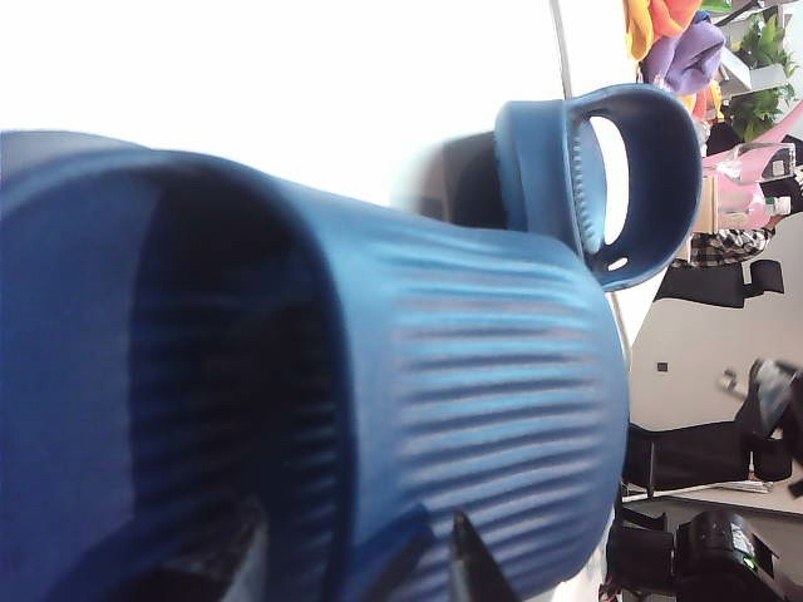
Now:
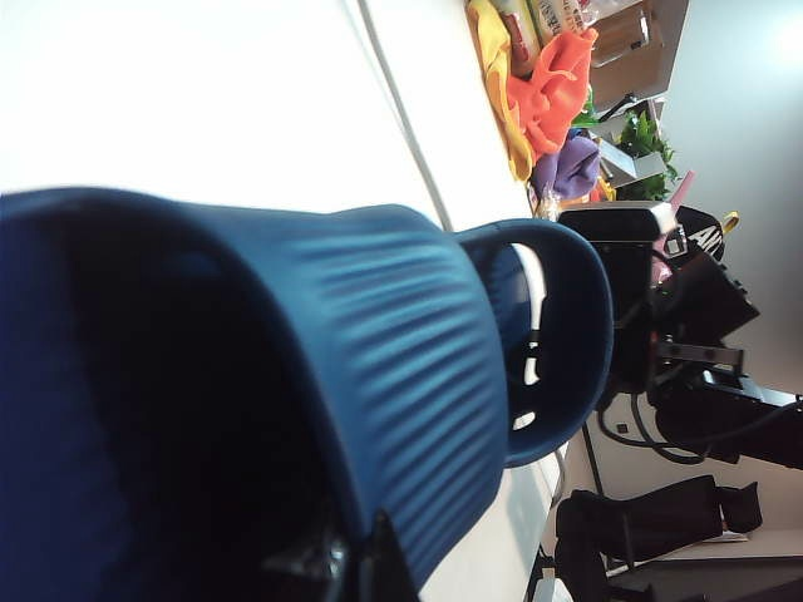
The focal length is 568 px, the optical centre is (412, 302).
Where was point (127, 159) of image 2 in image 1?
out of view
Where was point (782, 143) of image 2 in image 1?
out of view
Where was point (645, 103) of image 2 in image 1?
[774, 9]
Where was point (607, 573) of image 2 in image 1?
[624, 497]
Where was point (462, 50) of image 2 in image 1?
out of view
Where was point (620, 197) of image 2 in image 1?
[726, 110]
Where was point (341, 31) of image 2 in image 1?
out of view
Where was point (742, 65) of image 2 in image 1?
out of view
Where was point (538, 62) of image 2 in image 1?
out of view
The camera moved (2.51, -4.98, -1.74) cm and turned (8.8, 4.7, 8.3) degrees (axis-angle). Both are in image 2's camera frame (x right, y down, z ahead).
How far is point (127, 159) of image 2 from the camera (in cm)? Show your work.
Same point in image 1: out of view, so can't triangulate
Estimated depth ~ 18.7 cm
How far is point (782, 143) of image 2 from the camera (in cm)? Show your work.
Same point in image 1: out of view, so can't triangulate
Estimated depth ~ 279.9 cm
